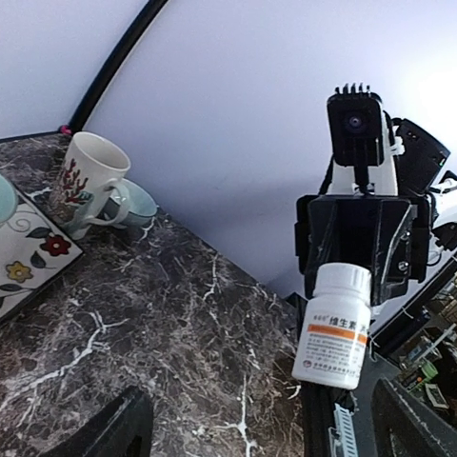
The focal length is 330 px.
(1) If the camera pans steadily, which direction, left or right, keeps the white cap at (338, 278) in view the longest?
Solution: right
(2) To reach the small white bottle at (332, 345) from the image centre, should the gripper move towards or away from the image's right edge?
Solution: towards
